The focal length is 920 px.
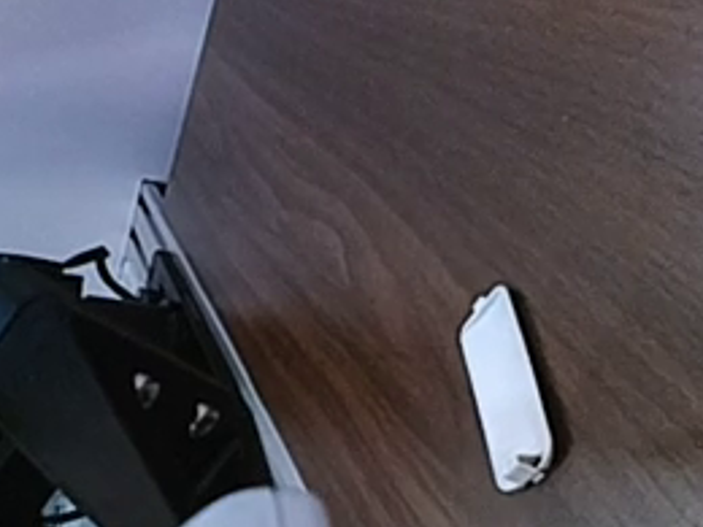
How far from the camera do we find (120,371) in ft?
0.47

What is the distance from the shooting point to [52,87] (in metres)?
0.67

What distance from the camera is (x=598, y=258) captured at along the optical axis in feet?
0.82

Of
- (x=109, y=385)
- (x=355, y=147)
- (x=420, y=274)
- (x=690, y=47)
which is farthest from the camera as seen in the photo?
(x=355, y=147)

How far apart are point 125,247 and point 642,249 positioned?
572 mm

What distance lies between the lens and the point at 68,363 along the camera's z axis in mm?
135

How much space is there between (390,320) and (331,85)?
13.4cm

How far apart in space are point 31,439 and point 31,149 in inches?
23.33

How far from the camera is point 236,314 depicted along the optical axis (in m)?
0.50

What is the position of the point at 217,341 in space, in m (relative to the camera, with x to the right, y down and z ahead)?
(-0.077, 0.045, 0.523)

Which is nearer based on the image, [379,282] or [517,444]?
[517,444]

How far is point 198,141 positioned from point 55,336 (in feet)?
1.60

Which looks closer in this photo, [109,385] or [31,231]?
[109,385]

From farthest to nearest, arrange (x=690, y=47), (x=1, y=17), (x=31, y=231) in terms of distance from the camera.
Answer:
1. (x=31, y=231)
2. (x=1, y=17)
3. (x=690, y=47)

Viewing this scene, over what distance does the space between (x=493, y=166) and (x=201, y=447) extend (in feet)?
0.55

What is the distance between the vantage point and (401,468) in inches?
12.74

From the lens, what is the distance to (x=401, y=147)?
0.36 meters

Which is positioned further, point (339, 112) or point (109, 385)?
point (339, 112)

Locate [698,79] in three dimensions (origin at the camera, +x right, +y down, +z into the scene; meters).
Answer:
(0.090, -0.048, 0.224)

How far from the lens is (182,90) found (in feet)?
2.30

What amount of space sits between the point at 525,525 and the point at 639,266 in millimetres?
82

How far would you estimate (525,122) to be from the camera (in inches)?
11.46

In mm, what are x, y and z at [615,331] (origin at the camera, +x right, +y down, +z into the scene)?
(71, 16, 240)
